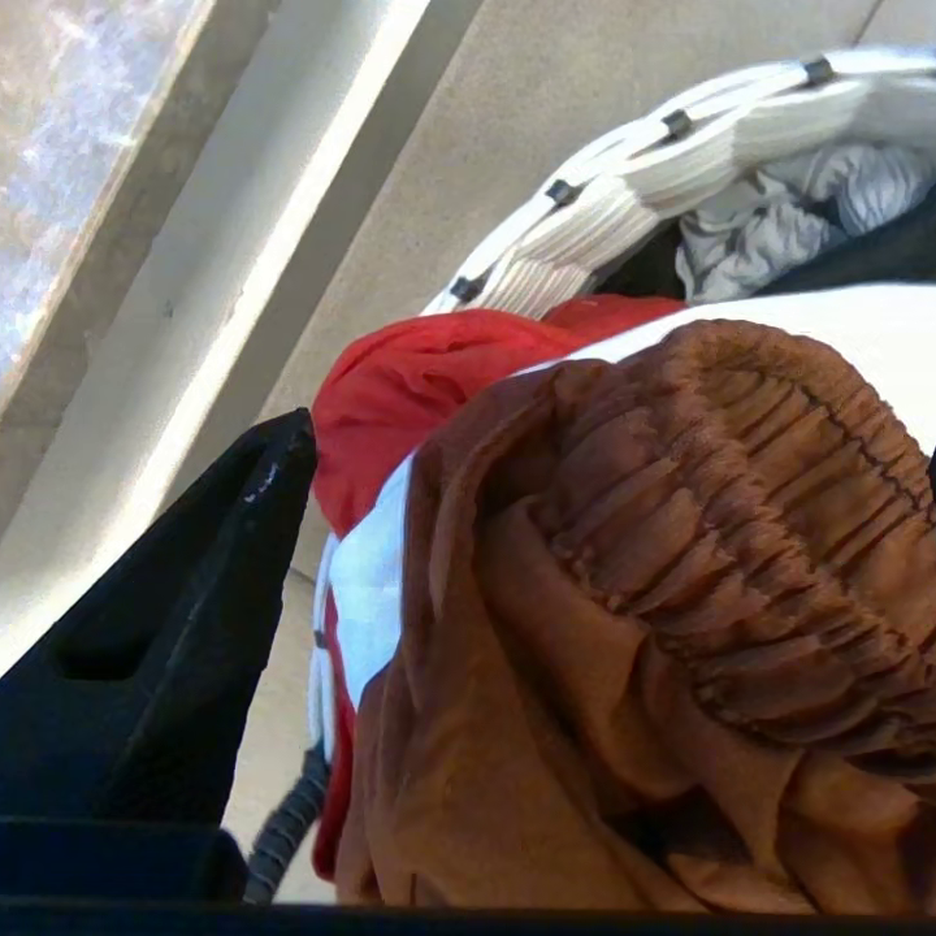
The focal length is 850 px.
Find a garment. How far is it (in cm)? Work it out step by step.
Pixel: (830, 193)
Edges: (677, 273), (907, 149)
Span in the image = sqrt((907 - 677)**2 + (273 - 149)**2) = 261 px
True span ~ 10.5 cm
Distance = focal length * true span / span in the image = 850 * 10.5 / 261 = 34.2 cm
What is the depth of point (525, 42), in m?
0.606
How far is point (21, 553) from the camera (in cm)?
38.4
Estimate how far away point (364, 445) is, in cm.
24.2
